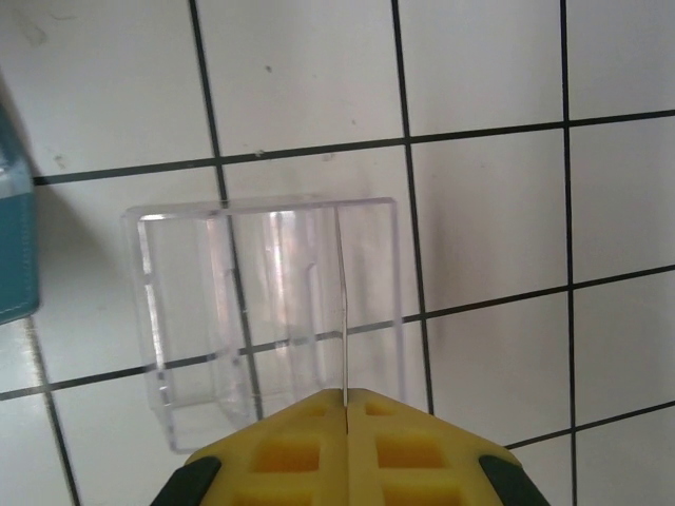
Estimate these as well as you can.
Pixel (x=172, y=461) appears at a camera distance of 22.4 centimeters.
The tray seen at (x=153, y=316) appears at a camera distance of 21.0 centimeters.
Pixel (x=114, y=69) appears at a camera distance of 19.1 centimeters.
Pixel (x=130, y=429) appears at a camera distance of 21.7 centimeters.
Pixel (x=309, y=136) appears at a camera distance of 21.4 centimeters.
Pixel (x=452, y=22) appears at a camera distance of 22.0 centimeters.
